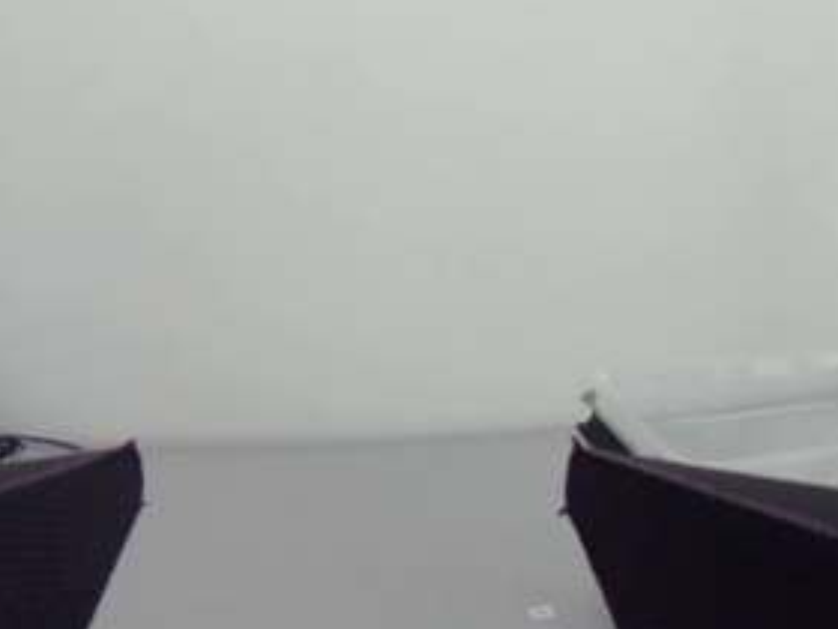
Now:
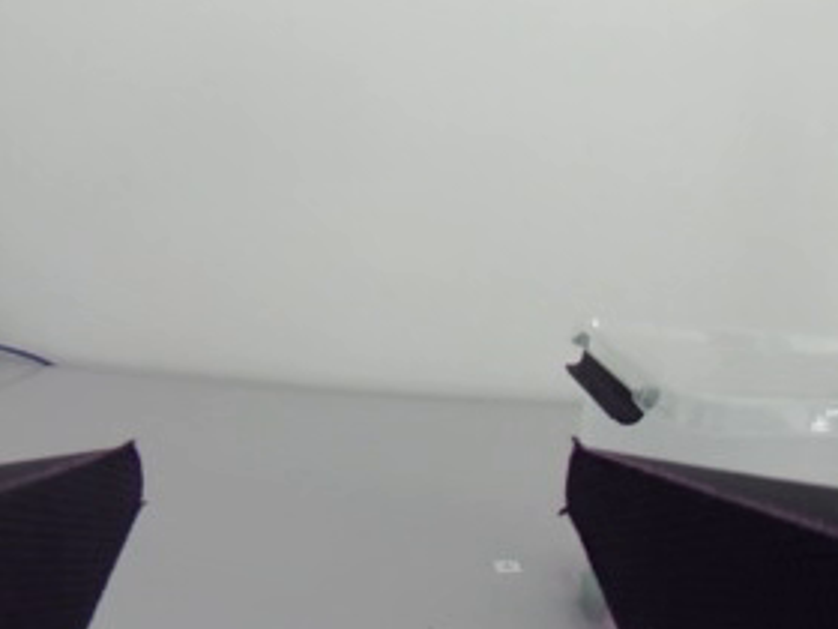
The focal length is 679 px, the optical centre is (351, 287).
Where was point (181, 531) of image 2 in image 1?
[225, 612]
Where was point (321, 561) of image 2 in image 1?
[361, 626]
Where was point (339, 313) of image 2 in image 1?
[352, 368]
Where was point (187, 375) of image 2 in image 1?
[212, 445]
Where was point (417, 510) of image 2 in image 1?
[447, 562]
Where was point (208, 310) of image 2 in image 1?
[224, 380]
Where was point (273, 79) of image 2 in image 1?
[259, 148]
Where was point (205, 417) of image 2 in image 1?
[234, 489]
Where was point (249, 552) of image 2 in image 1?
[292, 625]
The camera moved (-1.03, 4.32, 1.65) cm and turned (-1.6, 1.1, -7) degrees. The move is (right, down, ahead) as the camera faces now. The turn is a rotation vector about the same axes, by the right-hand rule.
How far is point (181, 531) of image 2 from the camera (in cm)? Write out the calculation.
Same point in image 1: (225, 612)
Lens distortion: too large to triangulate
Estimated depth ≈ 45.3 cm
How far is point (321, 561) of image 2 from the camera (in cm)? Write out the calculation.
Same point in image 1: (361, 626)
Lens distortion: too large to triangulate
Estimated depth ≈ 43.5 cm
